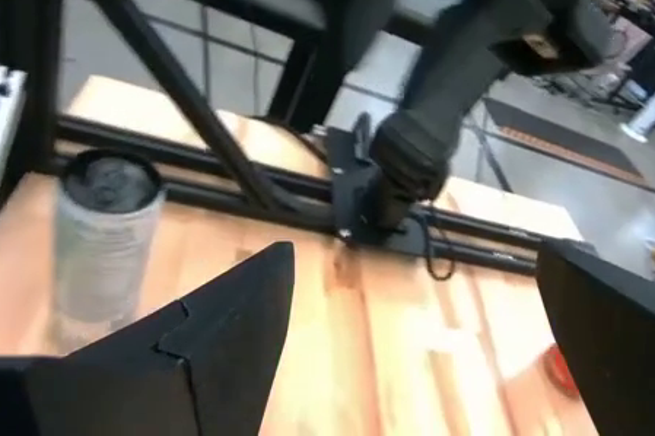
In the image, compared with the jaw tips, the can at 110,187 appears higher.
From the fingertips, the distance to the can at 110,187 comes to 23.2 cm.
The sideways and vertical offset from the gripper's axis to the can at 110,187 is 16.5 cm left and 4.5 cm down.
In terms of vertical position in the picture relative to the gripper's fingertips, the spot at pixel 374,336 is further down.
